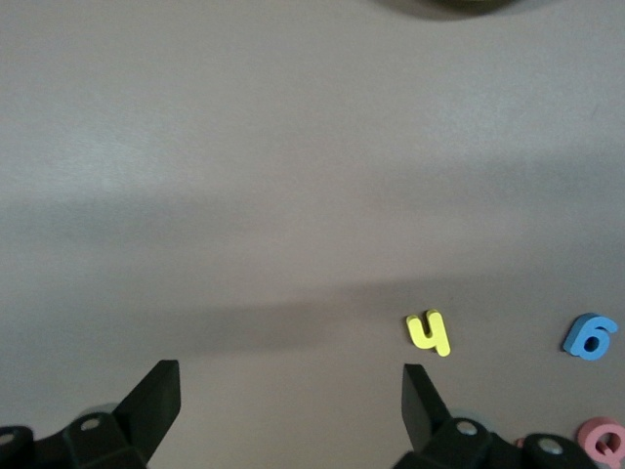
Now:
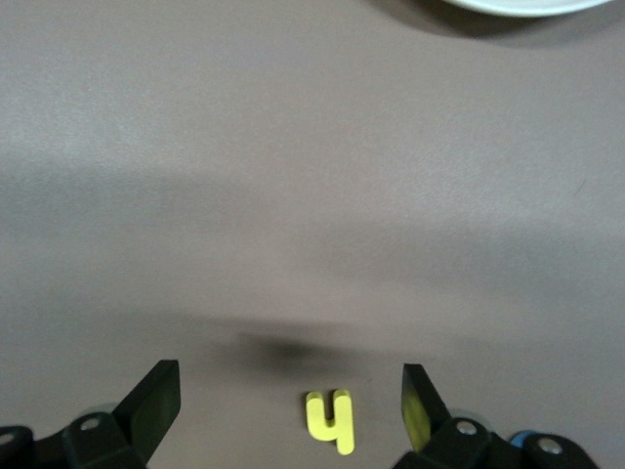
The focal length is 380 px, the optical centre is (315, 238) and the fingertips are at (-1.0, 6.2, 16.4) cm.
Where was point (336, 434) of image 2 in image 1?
[435, 342]
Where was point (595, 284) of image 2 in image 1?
[622, 187]
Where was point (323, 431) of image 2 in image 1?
[425, 341]
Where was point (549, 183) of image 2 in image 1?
[566, 114]
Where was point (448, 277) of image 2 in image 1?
[498, 207]
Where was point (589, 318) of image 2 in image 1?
[621, 215]
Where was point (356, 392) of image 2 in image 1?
[444, 309]
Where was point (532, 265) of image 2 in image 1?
[565, 183]
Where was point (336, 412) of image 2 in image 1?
[431, 326]
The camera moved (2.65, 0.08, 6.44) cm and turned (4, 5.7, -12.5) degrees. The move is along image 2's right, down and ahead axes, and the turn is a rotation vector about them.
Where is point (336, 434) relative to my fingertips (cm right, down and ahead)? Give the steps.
Match in image 1: (435, 342)
Lens distortion: small
With the camera's turn undone = (435, 342) rotated by (-4, -5.7, 12.5) degrees = (369, 388)
Parallax in y = 388 - 434 = -46 px
Pixels from centre = 388 - 238 = 150 px
Depth = (focal length * move down - pixels from centre * move ahead) / parallax = (380 * 0.08 - 150 * 6.44) / (-46) = (30.4 - 966) / (-46) = -935.6 / (-46) = 20.3 cm
Right of the camera = (x - centre x) * depth / focal length = (336 - 315) * 20.3 / 380 = 1.1 cm
Down from the camera = (y - centre y) * depth / focal length = (434 - 238) * 20.3 / 380 = 10.5 cm
From the fingertips = (right, down, depth) - fingertips = (1.1, 10.5, 20.3) - (-1.0, 6.2, 16.4) = (2.1, 4.3, 3.9) cm
If I closed now, would that point be between the fingertips? no
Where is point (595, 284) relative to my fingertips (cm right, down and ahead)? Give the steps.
Match in image 1: (622, 187)
Lens distortion: small
With the camera's turn undone = (622, 187) rotated by (-4, -5.7, 12.5) degrees = (565, 275)
Parallax in x = 565 - 595 = -30 px
Pixels from centre = 565 - 315 = 250 px
Depth = (focal length * move right - pixels from centre * move ahead) / parallax = (380 * 2.65 - 250 * 6.44) / (-30) = (1007 - 1610) / (-30) = -603 / (-30) = 20.1 cm
Right of the camera ~ 15.0 cm
Down from the camera ~ 2.5 cm
From the fingertips = (right, down, depth) - fingertips = (15.0, 2.5, 20.1) - (-1.0, 6.2, 16.4) = (16.0, -3.7, 3.7) cm
If I closed now, would that point be between the fingertips? no
